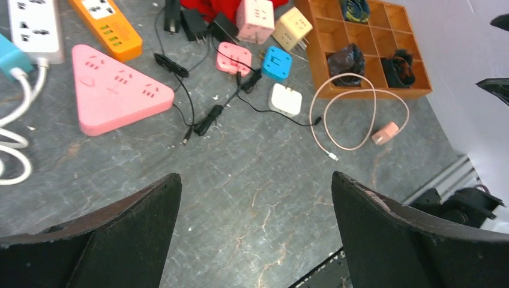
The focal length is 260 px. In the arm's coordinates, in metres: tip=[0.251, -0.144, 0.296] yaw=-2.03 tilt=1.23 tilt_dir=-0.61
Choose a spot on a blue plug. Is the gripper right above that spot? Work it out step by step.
Blue plug: at (276, 65)
Spot straight below the gripper: (187, 211)
Offset right in the picture ≈ 0.151 m
Offset up in the picture ≈ 0.286 m
Picture right, in the arm's axes = (cos(yaw), sin(yaw)) = (cos(-2.03), sin(-2.03)) = (-0.443, -0.896)
Picture up, in the arm's axes = (-sin(yaw), cos(yaw)) = (0.896, -0.443)
Move = offset right · picture right + offset up · picture up = 0.151 · (-0.443, -0.896) + 0.286 · (0.896, -0.443) = (0.189, -0.262) m
Goal = tip + move = (0.251, -0.144) + (0.189, -0.262) = (0.440, -0.406) m
Distance to move = √(0.189² + (-0.262)²) = 0.323 m
Lined up (within 0.02 m)? 0.323 ≥ 0.02, so no
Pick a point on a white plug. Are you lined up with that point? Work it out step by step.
White plug: at (36, 31)
Spot straight below the gripper: (187, 211)
Offset right in the picture ≈ -0.226 m
Offset up in the picture ≈ 0.231 m
Picture right, in the arm's axes = (cos(yaw), sin(yaw)) = (cos(-2.03), sin(-2.03)) = (-0.443, -0.896)
Picture up, in the arm's axes = (-sin(yaw), cos(yaw)) = (0.896, -0.443)
Move = offset right · picture right + offset up · picture up = -0.226 · (-0.443, -0.896) + 0.231 · (0.896, -0.443) = (0.307, 0.100) m
Goal = tip + move = (0.251, -0.144) + (0.307, 0.100) = (0.558, -0.044) m
Distance to move = √(0.307² + 0.100²) = 0.323 m
Lined up (within 0.02 m)? 0.323 ≥ 0.02, so no
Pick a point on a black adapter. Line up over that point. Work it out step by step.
Black adapter: at (193, 23)
Spot straight below the gripper: (187, 211)
Offset right in the picture ≈ -0.019 m, after correcting for the viewing angle (in raw pixels, the point is right of the landing spot)
Offset up in the picture ≈ 0.320 m
Picture right, in the arm's axes = (cos(yaw), sin(yaw)) = (cos(-2.03), sin(-2.03)) = (-0.443, -0.896)
Picture up, in the arm's axes = (-sin(yaw), cos(yaw)) = (0.896, -0.443)
Move = offset right · picture right + offset up · picture up = -0.019 · (-0.443, -0.896) + 0.320 · (0.896, -0.443) = (0.295, -0.125) m
Goal = tip + move = (0.251, -0.144) + (0.295, -0.125) = (0.546, -0.269) m
Distance to move = √(0.295² + (-0.125)²) = 0.320 m
Lined up before the move (within 0.02 m)? 0.320 ≥ 0.02, so no
